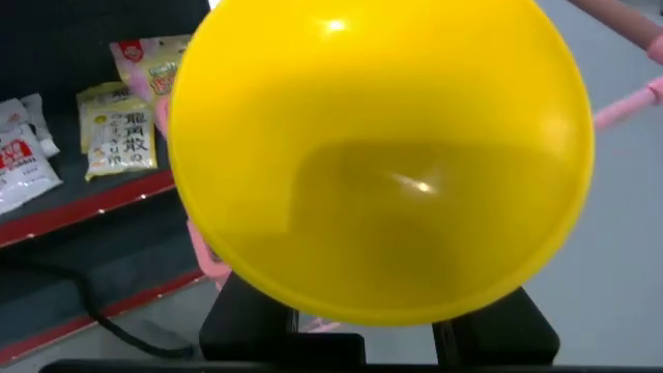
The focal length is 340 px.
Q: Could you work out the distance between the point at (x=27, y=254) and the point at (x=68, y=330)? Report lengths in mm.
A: 253
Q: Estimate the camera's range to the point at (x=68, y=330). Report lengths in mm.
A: 912
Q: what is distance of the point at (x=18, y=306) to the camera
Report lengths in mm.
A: 904
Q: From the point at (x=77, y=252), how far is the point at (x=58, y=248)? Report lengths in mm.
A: 58
